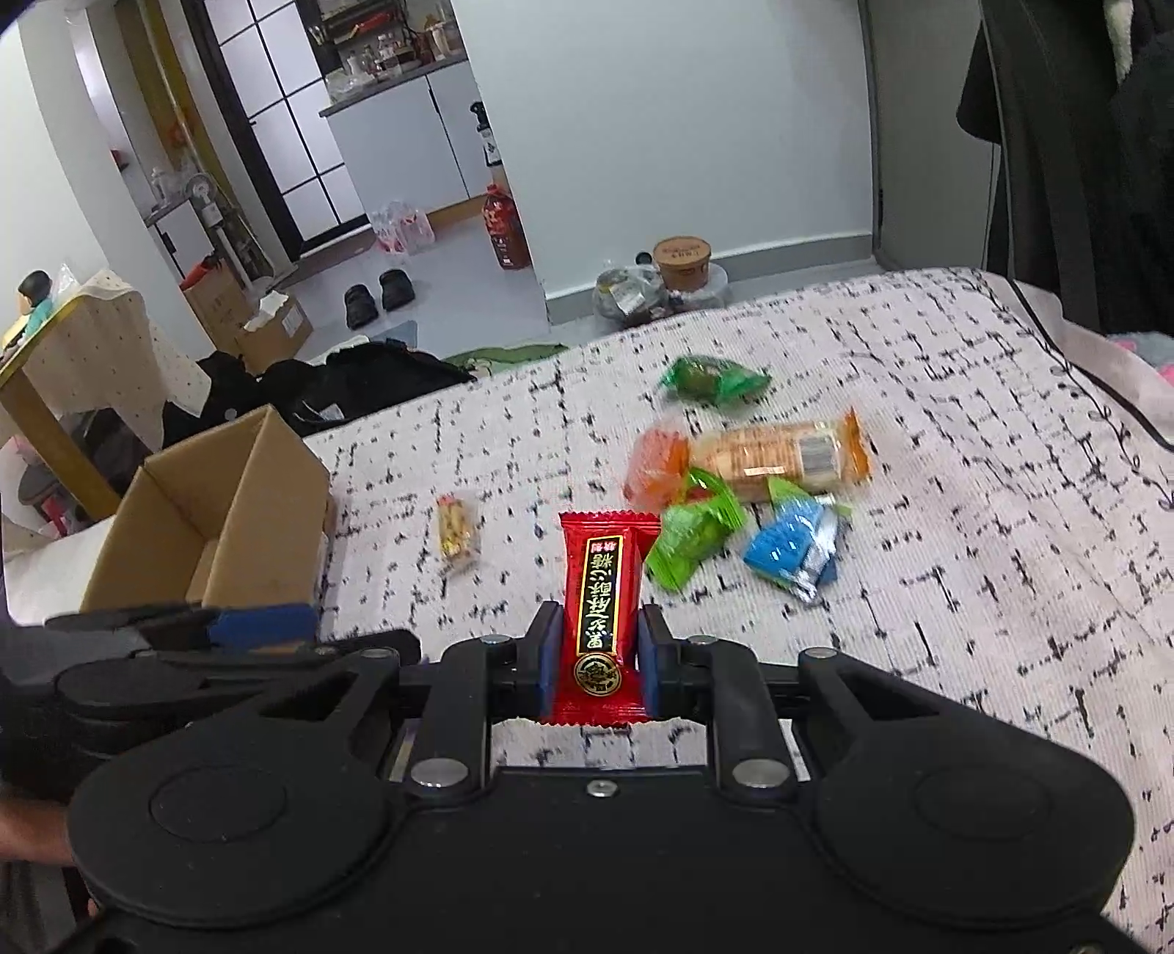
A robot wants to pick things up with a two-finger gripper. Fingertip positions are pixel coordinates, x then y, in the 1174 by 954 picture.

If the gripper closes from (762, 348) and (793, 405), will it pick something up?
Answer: No

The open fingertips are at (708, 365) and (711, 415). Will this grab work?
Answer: Yes

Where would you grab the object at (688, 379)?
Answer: [[682, 419], [749, 354]]

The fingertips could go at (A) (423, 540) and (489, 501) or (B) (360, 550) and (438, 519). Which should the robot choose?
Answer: A

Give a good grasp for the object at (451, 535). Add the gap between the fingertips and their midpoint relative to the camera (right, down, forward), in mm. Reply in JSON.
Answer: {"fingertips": [[431, 545], [489, 522]], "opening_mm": 41, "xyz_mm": [-88, 31, 332]}

